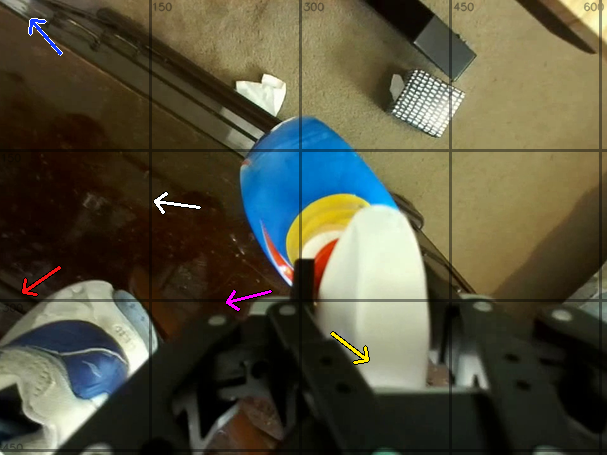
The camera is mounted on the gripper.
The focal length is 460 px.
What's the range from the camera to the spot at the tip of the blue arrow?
About 41.7 centimeters.
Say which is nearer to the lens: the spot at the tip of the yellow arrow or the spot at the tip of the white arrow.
the spot at the tip of the yellow arrow
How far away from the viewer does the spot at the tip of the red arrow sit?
49.0 centimeters from the camera.
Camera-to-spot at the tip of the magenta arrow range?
It's about 49.9 centimeters away.
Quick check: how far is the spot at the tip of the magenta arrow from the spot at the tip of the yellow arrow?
I'd say 39.1 centimeters.
